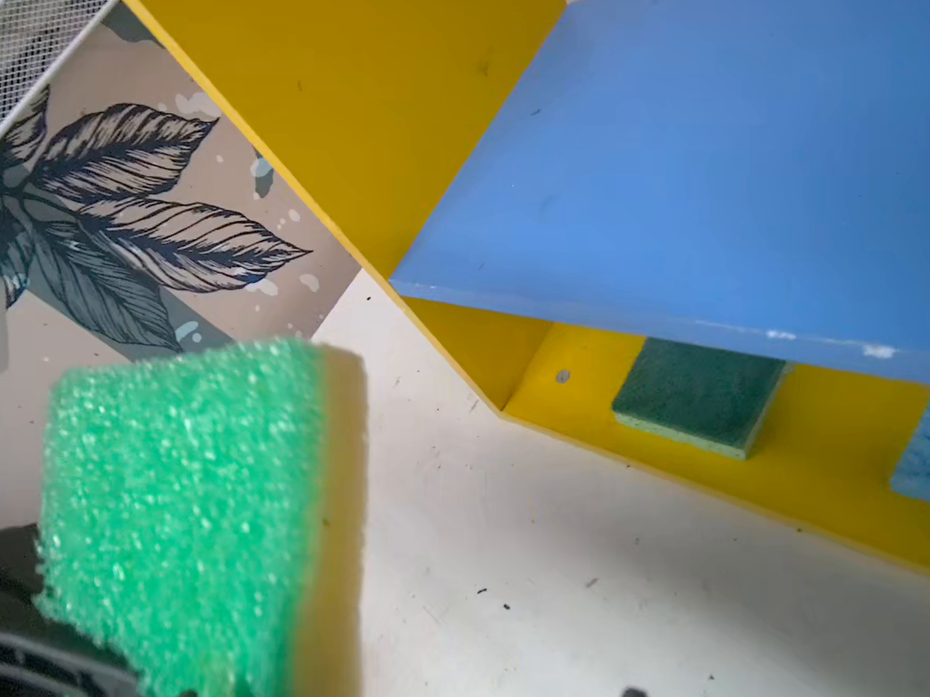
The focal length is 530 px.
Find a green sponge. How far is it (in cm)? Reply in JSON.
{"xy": [694, 395], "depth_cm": 27.3}
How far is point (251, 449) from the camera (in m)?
0.09
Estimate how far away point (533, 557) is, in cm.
31.8
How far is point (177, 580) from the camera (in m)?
0.11
